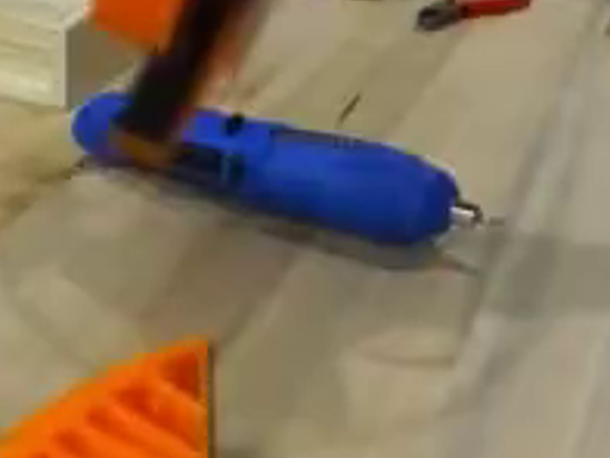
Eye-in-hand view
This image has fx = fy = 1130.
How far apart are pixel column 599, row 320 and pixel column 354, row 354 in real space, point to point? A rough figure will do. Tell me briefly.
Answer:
Best guess: 12 cm.
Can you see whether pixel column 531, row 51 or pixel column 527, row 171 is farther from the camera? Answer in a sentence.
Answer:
Pixel column 531, row 51 is deeper.
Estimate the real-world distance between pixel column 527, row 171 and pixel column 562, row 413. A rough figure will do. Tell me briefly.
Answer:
~22 cm
